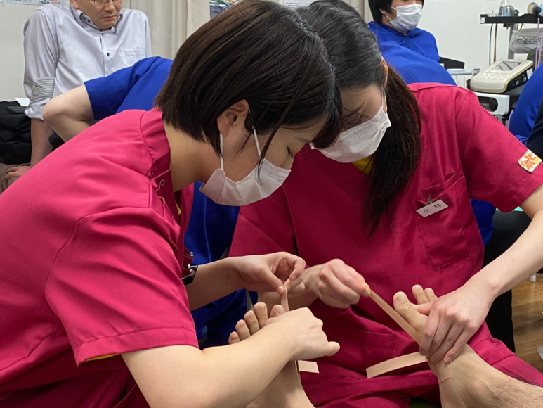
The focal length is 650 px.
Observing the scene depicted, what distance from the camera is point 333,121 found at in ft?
3.61

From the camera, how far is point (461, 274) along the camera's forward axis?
54.5 inches

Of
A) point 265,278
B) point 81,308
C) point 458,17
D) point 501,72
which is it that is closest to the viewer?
point 81,308

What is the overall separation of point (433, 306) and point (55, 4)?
9.46 ft

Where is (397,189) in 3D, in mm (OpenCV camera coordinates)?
(262, -30, 1357)

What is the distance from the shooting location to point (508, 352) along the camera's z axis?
4.28ft

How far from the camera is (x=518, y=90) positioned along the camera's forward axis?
3566 millimetres

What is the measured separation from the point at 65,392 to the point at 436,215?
80 centimetres

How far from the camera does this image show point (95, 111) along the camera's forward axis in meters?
2.03

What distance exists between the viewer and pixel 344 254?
1.39 meters

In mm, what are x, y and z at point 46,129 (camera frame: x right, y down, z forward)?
(-1007, -331, 2920)

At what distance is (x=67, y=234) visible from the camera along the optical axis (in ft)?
2.70

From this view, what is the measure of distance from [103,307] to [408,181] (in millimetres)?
778

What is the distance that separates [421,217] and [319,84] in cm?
52

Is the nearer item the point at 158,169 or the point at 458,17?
the point at 158,169

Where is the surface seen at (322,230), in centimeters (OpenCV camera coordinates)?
(11, 6, 140)

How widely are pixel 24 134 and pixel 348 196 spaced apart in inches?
88.1

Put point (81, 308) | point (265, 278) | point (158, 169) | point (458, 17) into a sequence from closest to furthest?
point (81, 308) → point (158, 169) → point (265, 278) → point (458, 17)

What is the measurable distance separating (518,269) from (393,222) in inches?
10.4

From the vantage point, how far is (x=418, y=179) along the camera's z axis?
1.38m

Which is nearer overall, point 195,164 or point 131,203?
point 131,203

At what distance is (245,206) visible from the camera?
1456 millimetres
